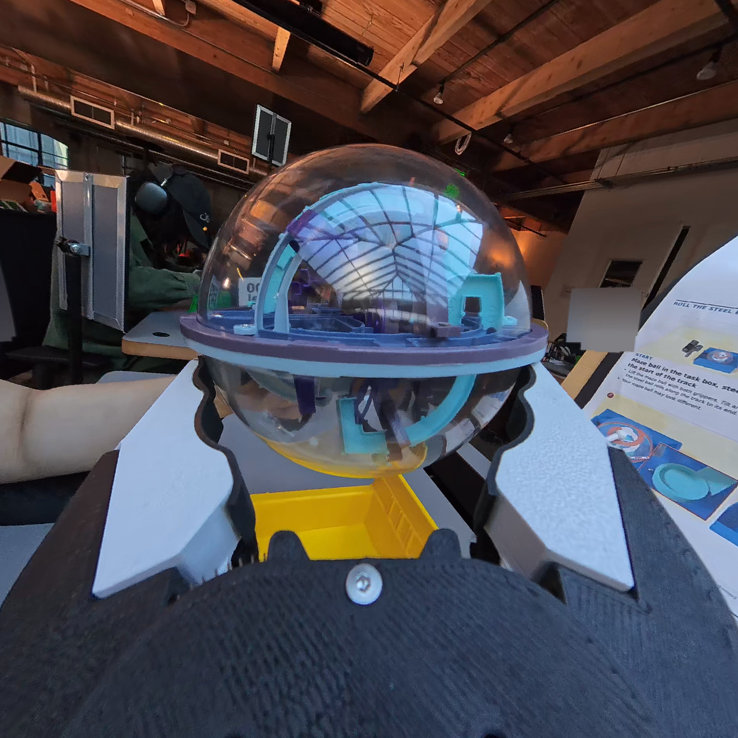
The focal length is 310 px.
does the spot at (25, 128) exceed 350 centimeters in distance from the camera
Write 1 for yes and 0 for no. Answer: 1
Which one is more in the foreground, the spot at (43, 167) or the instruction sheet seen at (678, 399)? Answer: The instruction sheet seen at (678, 399)
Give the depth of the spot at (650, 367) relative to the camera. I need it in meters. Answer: 0.341 meters
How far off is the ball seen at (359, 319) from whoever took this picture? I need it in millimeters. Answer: 98 millimeters
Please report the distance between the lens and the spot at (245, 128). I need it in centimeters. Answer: 422.9 centimeters
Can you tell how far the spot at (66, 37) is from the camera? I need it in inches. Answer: 135.4 inches
